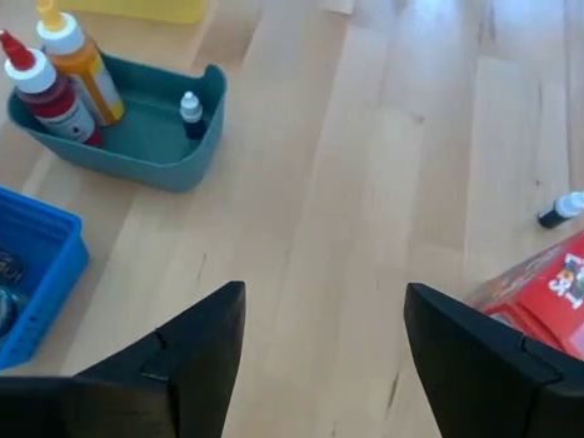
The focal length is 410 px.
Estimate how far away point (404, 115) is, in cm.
39.2
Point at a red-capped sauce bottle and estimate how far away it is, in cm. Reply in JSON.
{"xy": [45, 89], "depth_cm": 28.1}
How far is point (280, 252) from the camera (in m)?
0.33
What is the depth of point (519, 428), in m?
0.06
